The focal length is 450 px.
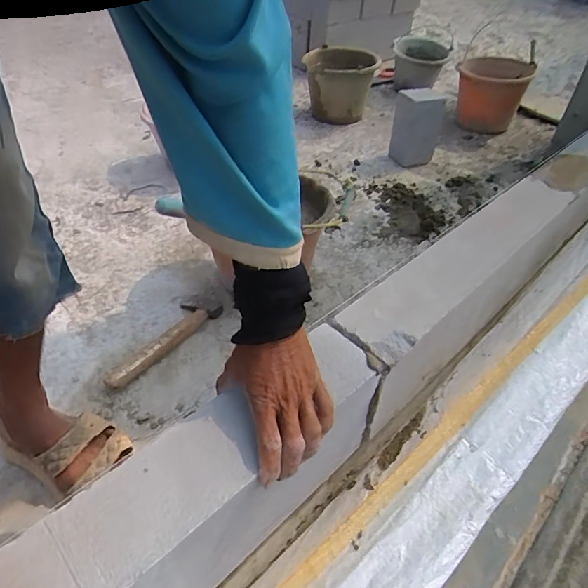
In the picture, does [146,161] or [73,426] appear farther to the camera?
[146,161]

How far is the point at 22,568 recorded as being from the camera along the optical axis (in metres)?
0.368

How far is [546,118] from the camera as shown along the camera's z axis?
1.599 metres

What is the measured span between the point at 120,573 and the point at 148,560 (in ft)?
0.075

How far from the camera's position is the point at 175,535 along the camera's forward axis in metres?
0.392

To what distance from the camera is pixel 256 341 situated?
452 mm

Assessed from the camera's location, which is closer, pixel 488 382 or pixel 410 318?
pixel 410 318

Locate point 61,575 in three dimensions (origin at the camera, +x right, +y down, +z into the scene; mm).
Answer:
(-191, 231, 366)

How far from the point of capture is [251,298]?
1.449ft

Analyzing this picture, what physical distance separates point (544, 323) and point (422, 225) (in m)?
0.500

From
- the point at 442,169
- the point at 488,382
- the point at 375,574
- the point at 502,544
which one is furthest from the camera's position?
the point at 442,169

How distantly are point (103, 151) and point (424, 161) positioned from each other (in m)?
1.003

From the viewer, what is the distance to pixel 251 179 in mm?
375

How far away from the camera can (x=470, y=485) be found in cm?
55.3

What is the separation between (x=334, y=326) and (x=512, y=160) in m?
1.137

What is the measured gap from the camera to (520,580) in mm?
982

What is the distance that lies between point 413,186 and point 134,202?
776 mm

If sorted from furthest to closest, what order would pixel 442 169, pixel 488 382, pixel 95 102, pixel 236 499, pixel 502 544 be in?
1. pixel 95 102
2. pixel 442 169
3. pixel 502 544
4. pixel 488 382
5. pixel 236 499

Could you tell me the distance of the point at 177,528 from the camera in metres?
0.395

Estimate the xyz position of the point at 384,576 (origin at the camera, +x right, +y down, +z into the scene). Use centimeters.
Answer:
(10.2, 31.6, 49.9)

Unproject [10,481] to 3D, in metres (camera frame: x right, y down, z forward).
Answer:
(-0.414, 0.275, 0.653)

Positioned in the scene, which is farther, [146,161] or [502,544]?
[146,161]

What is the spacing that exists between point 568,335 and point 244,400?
49.9cm
